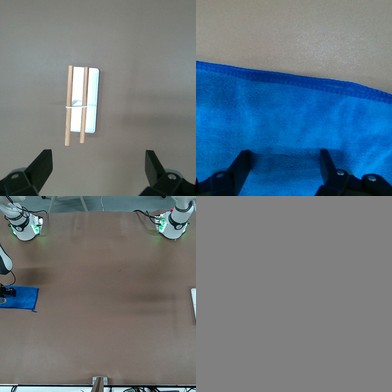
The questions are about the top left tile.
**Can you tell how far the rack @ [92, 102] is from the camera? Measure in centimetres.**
Maybe 58.2 centimetres.

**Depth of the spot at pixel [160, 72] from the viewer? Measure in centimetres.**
Depth: 56.1 centimetres.

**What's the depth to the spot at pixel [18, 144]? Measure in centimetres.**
Around 64.0 centimetres.

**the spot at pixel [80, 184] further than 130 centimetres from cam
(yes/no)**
no

